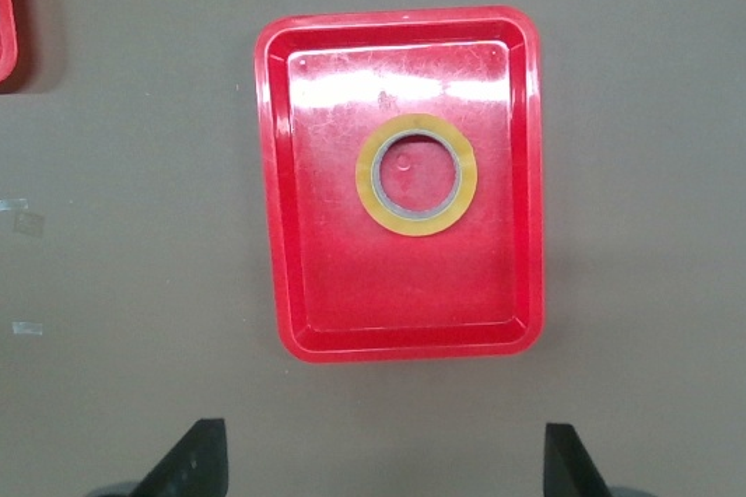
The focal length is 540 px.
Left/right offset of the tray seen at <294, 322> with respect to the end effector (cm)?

About 11.8 centimeters to the left.

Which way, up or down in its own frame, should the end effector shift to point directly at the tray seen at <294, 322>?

Move the gripper down.

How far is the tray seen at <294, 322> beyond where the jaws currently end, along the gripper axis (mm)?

The tray seen at <294, 322>: 378 millimeters.

